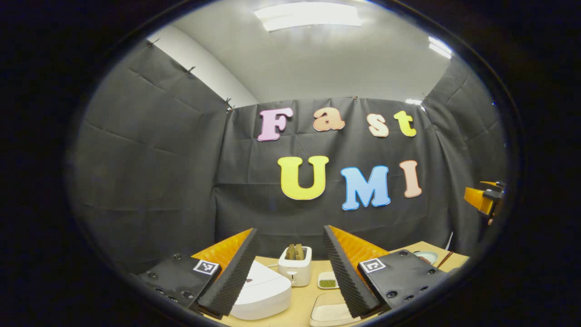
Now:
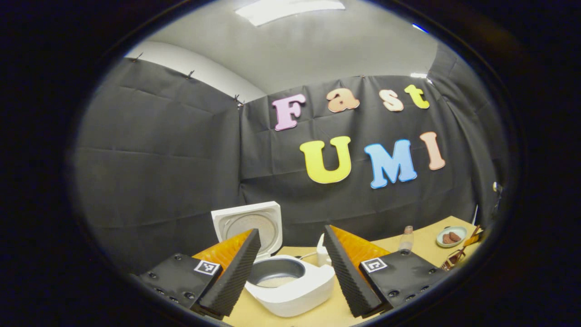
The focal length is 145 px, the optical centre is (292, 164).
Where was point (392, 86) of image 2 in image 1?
[382, 111]
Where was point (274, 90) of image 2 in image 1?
[266, 99]
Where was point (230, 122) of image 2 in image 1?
[216, 125]
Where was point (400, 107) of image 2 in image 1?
[385, 133]
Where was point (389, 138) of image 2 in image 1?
[367, 163]
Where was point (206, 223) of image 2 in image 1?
[174, 220]
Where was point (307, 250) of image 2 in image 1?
[271, 261]
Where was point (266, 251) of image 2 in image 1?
hidden
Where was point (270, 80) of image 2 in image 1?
[264, 89]
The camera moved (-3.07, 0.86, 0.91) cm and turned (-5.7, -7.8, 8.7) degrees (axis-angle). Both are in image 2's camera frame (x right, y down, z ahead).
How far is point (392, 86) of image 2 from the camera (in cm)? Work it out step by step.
In image 1: (382, 111)
Lens distortion: too large to triangulate
Depth by eye ~ 87.3 cm
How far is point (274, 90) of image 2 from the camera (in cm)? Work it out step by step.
In image 1: (266, 99)
Lens distortion: too large to triangulate
Depth by eye ~ 318.4 cm
